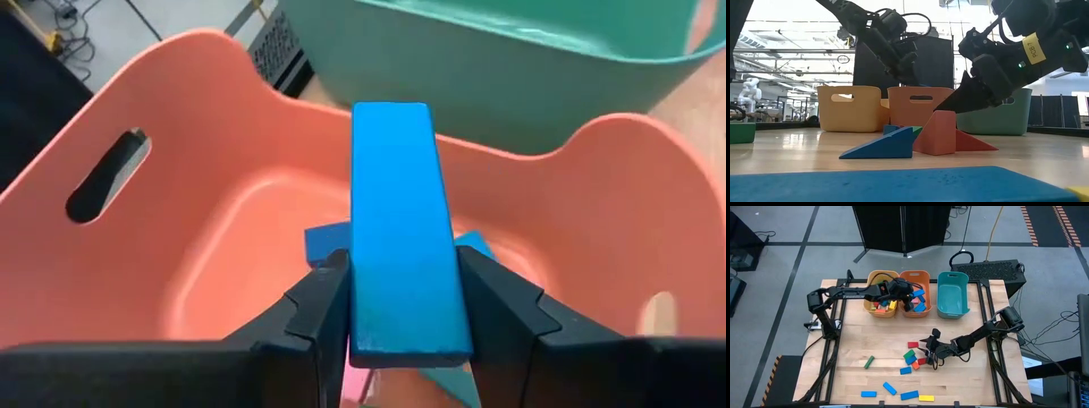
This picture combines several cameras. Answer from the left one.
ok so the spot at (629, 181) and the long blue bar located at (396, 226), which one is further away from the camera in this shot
the spot at (629, 181)
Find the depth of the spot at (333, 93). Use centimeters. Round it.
about 31cm
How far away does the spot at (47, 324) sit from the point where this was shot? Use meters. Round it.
about 0.18m
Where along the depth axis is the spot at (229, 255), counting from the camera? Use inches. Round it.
about 10in
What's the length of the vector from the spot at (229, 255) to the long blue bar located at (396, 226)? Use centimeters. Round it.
about 19cm
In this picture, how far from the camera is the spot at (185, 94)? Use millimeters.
about 209mm
